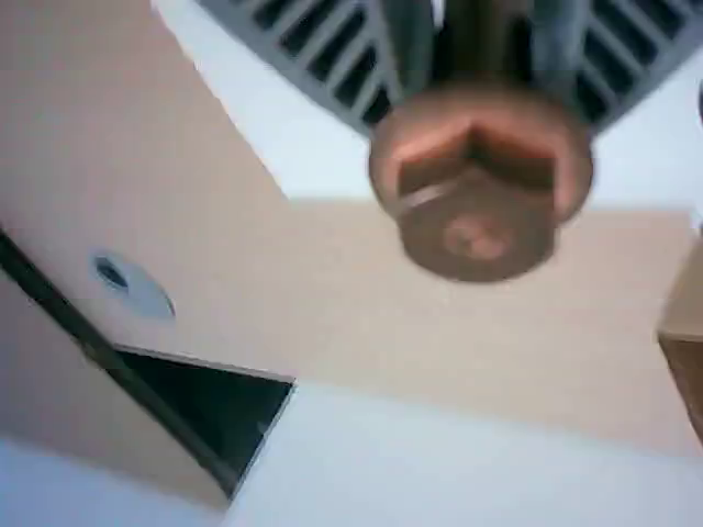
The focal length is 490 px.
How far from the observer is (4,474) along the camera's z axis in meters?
0.200

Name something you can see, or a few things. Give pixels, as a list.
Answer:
- bolt [480,181]
